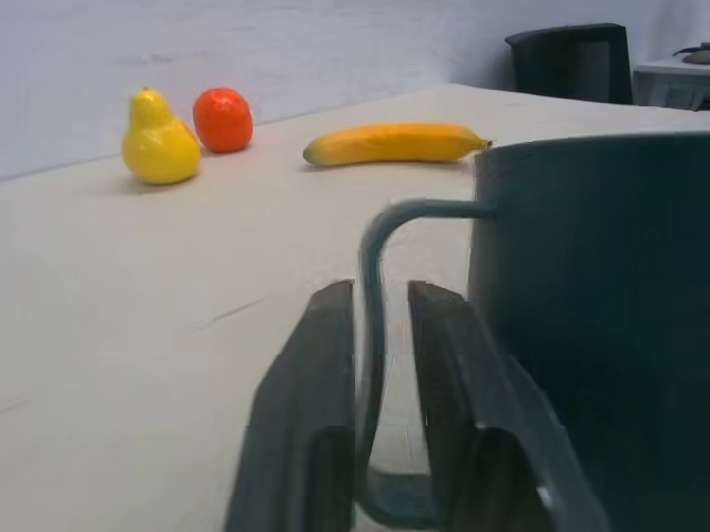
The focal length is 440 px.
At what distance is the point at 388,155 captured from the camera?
424 mm

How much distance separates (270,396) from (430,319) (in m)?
0.031

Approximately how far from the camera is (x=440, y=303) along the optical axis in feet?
0.266

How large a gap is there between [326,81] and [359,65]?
7.4 centimetres

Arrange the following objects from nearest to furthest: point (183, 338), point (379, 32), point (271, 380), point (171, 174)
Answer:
point (271, 380)
point (183, 338)
point (171, 174)
point (379, 32)

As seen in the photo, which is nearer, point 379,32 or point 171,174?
point 171,174

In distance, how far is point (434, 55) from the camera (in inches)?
32.35

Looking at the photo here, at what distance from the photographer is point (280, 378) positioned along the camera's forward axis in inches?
2.58

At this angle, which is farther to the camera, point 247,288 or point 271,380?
point 247,288

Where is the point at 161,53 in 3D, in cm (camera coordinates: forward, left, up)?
(53.7, 24.0, 26.7)

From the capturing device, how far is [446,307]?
0.259 ft

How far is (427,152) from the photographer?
417mm

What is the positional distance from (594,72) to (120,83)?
0.939 meters

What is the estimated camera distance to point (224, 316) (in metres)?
0.216

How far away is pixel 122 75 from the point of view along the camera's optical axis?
516 millimetres

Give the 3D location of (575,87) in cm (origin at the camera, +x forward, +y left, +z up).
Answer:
(93.9, -47.8, 39.4)

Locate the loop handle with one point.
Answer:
[372,256]

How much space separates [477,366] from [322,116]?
651mm
